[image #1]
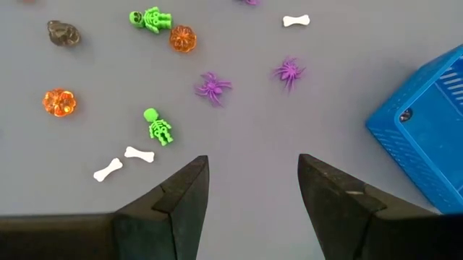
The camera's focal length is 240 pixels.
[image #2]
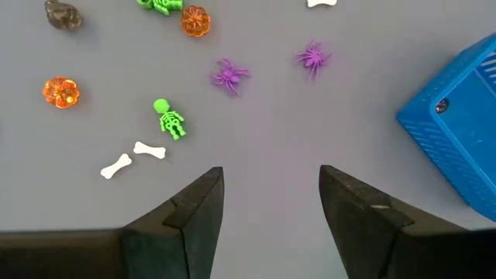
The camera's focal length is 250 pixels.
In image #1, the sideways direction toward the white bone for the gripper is left.
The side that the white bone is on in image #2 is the left.
